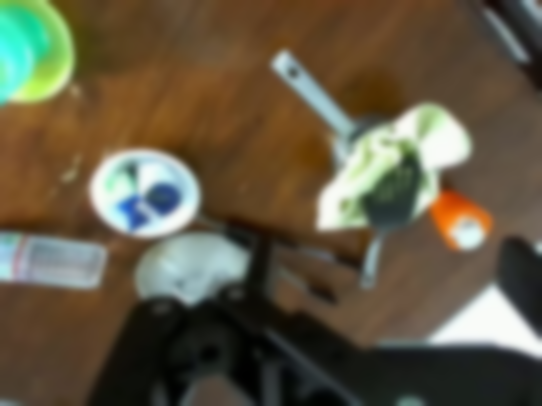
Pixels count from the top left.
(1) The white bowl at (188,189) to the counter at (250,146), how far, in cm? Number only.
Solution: 10.5
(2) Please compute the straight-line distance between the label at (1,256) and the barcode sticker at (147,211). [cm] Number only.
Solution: 19.4
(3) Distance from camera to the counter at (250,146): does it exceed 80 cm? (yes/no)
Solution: No.
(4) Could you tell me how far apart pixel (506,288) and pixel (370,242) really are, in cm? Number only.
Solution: 57.4
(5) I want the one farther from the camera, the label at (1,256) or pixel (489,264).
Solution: pixel (489,264)
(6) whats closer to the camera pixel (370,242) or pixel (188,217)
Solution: pixel (188,217)
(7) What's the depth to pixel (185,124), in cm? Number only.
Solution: 57.2
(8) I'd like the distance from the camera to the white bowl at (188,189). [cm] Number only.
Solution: 59.2
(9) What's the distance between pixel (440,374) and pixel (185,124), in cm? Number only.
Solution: 53.0
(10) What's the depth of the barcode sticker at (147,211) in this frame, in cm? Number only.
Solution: 55.8
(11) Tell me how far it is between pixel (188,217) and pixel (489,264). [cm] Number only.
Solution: 60.8
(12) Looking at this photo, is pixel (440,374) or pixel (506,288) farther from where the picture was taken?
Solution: pixel (506,288)
